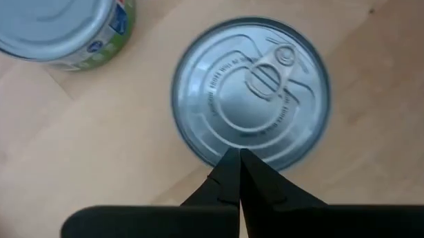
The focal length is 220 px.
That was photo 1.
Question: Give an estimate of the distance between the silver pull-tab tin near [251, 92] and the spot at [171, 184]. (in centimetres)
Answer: 8.3 centimeters

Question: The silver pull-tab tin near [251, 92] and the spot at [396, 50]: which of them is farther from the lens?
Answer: the spot at [396, 50]

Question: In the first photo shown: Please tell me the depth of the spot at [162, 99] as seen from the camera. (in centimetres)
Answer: 15.5 centimeters

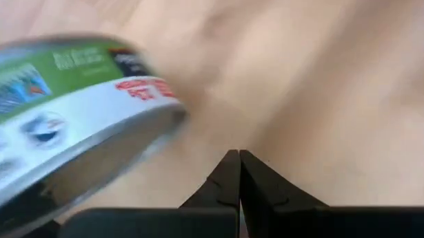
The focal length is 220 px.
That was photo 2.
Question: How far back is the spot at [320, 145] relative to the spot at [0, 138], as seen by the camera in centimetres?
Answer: 5.6 centimeters

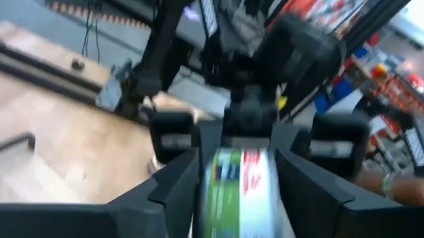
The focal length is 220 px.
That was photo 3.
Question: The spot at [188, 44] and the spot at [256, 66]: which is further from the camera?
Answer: the spot at [188, 44]

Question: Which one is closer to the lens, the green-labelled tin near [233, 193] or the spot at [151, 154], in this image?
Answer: the green-labelled tin near [233, 193]

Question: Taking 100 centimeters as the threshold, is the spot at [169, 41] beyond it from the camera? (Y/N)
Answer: N

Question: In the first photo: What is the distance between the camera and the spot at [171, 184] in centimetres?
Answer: 15.4 centimeters

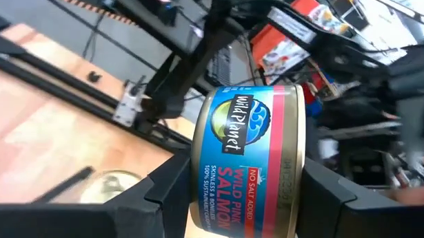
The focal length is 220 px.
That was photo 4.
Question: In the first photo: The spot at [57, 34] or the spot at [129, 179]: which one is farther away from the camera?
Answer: the spot at [129, 179]

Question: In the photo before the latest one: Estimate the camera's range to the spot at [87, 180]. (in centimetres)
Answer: 47.8 centimeters

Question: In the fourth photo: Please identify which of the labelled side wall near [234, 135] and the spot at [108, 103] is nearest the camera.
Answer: the labelled side wall near [234, 135]

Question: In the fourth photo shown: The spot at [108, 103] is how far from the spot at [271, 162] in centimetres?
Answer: 63.8 centimeters

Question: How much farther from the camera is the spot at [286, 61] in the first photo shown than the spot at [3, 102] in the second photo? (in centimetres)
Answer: 5.3 centimeters

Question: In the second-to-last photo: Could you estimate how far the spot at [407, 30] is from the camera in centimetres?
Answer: 348.4 centimeters

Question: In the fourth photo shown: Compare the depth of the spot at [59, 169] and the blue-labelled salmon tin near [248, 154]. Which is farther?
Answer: the spot at [59, 169]

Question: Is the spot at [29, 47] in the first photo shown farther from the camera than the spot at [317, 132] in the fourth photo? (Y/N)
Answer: N

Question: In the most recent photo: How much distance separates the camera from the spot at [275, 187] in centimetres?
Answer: 8.3 centimeters

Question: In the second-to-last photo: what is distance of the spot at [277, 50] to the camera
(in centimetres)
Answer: 24.4 centimeters

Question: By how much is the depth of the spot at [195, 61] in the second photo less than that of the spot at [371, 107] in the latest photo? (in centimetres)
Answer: 11.5 centimeters

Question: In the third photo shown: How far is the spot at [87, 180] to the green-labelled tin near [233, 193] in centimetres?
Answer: 48.8 centimeters

